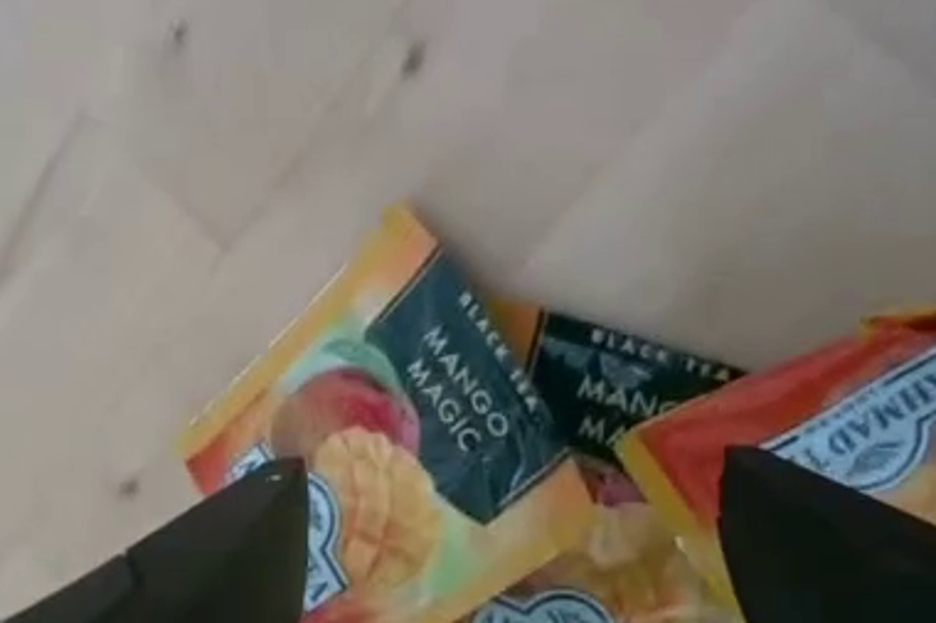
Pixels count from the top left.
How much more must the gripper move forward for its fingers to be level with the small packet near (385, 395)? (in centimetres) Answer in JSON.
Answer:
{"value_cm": 3.6}
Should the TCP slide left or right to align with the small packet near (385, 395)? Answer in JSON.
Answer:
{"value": "left"}
